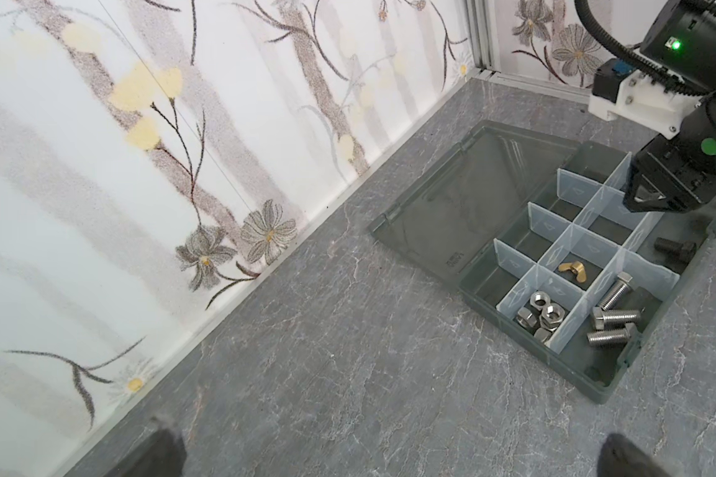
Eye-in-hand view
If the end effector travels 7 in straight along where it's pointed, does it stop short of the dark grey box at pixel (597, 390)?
yes
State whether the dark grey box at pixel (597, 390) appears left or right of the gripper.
Easy: right.
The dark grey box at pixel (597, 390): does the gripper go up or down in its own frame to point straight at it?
Move down.
